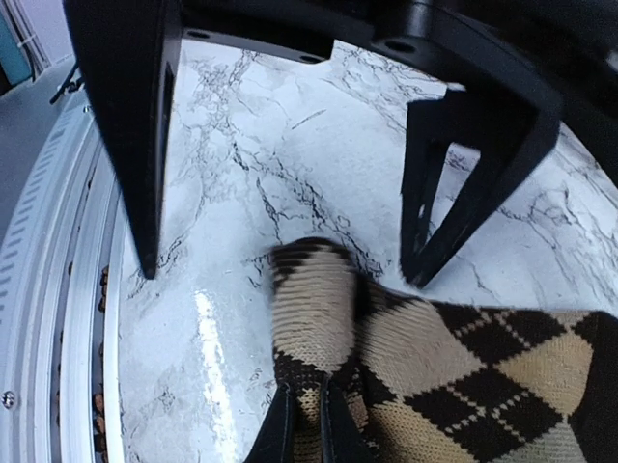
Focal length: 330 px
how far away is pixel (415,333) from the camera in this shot 116 mm.
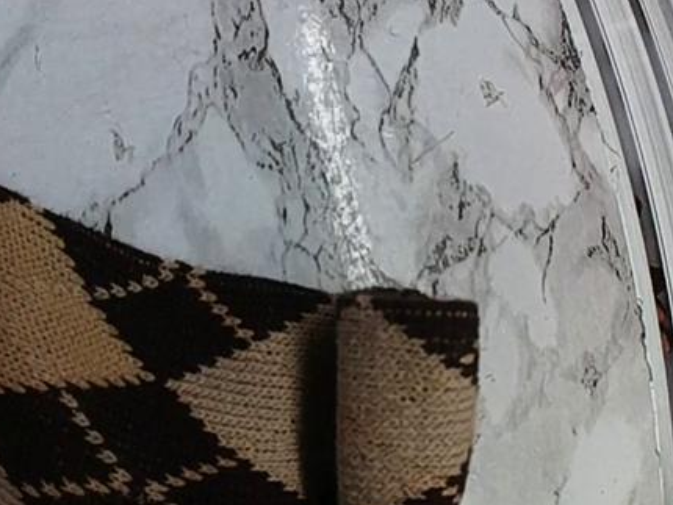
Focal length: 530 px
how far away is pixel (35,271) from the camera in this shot 78 mm.
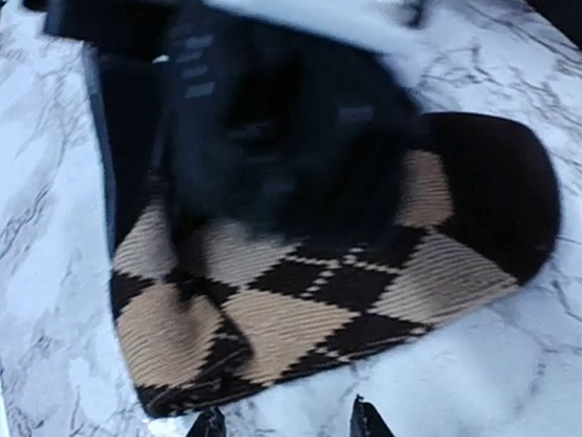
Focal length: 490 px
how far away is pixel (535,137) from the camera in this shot 171 mm.
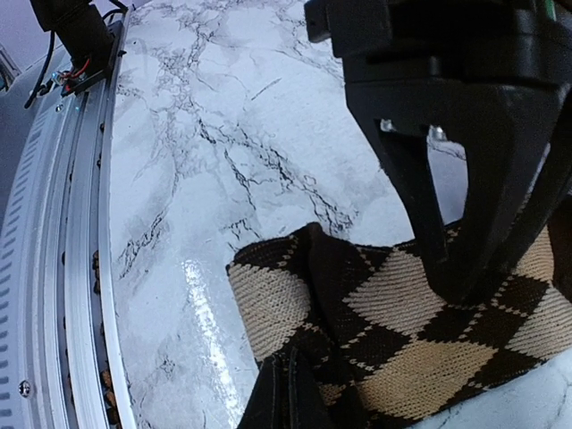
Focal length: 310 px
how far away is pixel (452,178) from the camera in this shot 140 mm.
